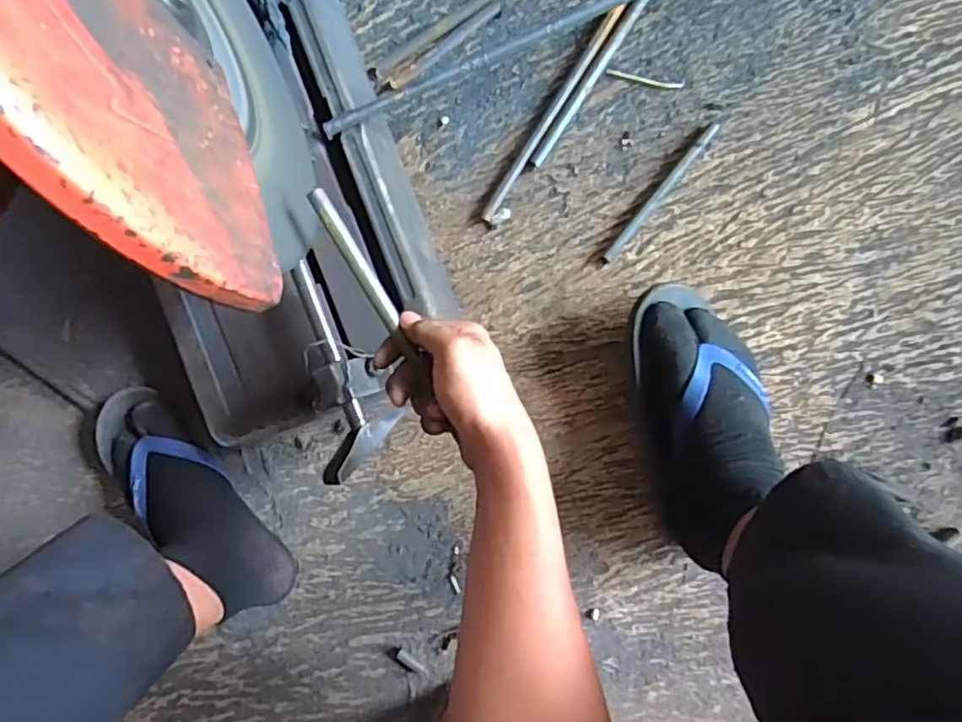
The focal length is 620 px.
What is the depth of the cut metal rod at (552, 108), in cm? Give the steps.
Edge pixels: (611, 9), (486, 224)
Real span ≈ 23.4 cm
Apparent span = √((611 − 486)² + (224 − 9)²) = 249 px
Depth = focal length × real span / apparent span = 620 × 23.4 / 249 = 58.3 cm
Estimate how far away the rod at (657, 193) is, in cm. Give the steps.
Edge pixels: (719, 121), (603, 262)
Real span ≈ 16.8 cm
Apparent span = √((719 − 603)² + (262 − 121)²) = 183 px
Depth = focal length × real span / apparent span = 620 × 16.8 / 183 = 56.9 cm
